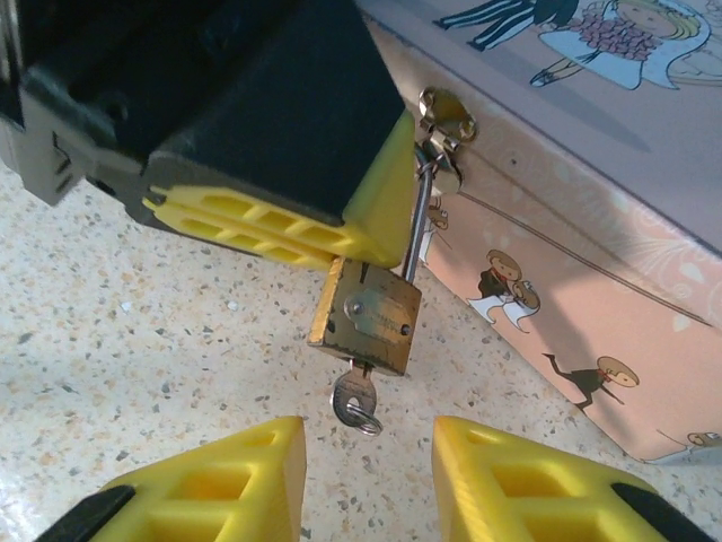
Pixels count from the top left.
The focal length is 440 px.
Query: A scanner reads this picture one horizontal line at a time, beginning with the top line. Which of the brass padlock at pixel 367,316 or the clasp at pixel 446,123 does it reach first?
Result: The clasp.
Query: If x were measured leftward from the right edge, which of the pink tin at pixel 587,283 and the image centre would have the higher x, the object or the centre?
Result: The centre.
